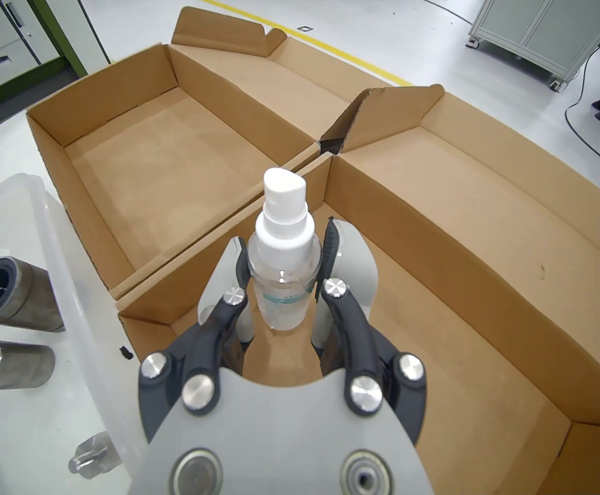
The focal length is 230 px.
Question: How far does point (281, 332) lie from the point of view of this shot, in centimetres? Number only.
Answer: 19.7

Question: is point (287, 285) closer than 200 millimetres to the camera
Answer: Yep

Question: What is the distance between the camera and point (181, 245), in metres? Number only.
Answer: 0.168

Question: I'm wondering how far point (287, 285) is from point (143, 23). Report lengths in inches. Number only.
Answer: 118.3

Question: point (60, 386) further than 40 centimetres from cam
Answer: Nope

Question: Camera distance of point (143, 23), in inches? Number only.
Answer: 74.6

